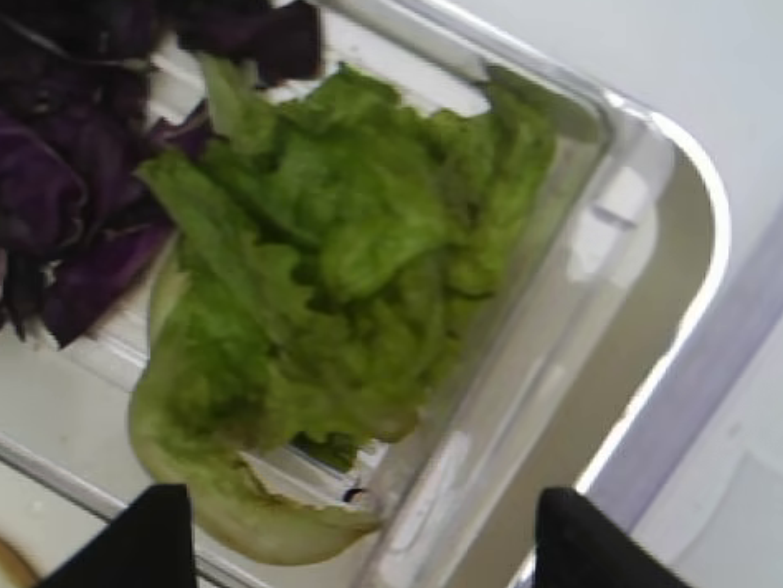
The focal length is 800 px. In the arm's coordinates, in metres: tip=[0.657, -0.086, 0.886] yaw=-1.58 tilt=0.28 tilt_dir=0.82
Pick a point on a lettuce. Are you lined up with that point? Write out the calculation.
Lettuce: at (331, 271)
Spot straight below the gripper: (431, 403)
Gap right in the picture ≈ -0.021 m
Gap up in the picture ≈ 0.034 m
Picture right, in the arm's axes = (cos(yaw), sin(yaw)) = (cos(-1.58), sin(-1.58)) = (-0.009, -1.000)
Picture up, in the arm's axes = (-sin(yaw), cos(yaw)) = (1.000, -0.009)
Move = gap right · picture right + gap up · picture up = -0.021 · (-0.009, -1.000) + 0.034 · (1.000, -0.009) = (0.034, 0.021) m
Goal = tip + move = (0.657, -0.086) + (0.034, 0.021) = (0.691, -0.065) m
Distance to move = √(0.034² + 0.021²) = 0.040 m
Lined up (within 0.02 m)? 0.040 ≥ 0.02, so no
